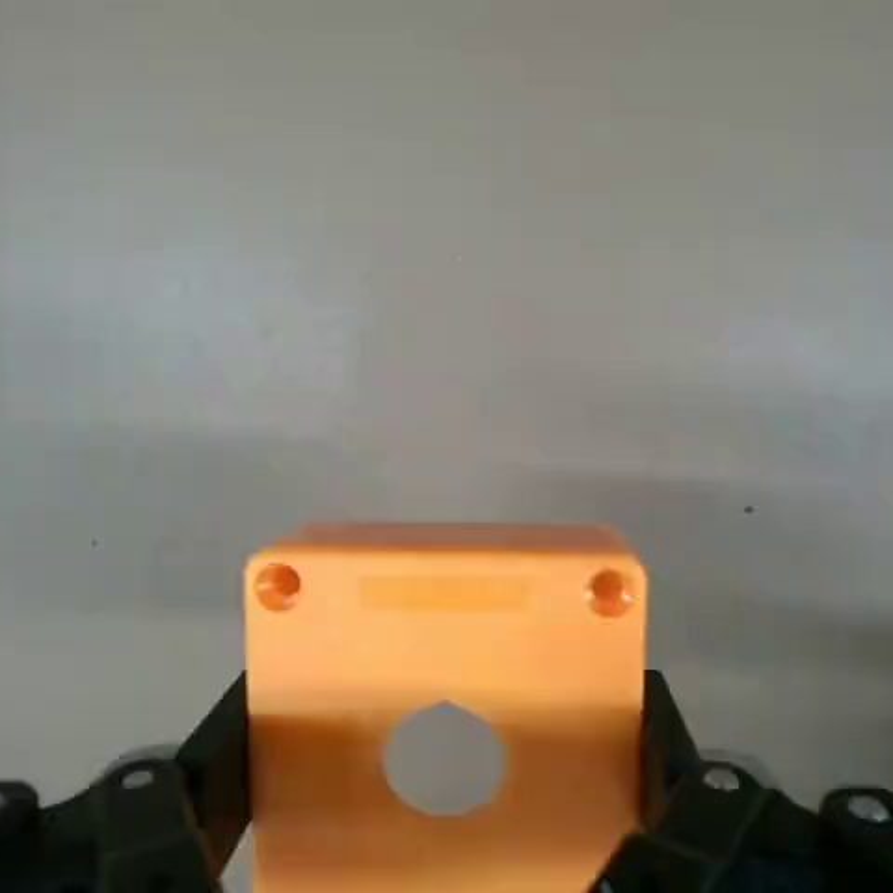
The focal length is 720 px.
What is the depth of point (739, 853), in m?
0.085
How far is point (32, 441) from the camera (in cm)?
32.3
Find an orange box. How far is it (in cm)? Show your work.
Location: (376, 622)
Edges: (250, 708), (640, 708)
Size in the image = 640 − 250 = 390 px
True size ≈ 6.8 cm
Depth = focal length × true size ÷ size in the image = 720 × 6.8 ÷ 390 = 12.6 cm
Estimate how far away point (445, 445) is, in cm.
32.5
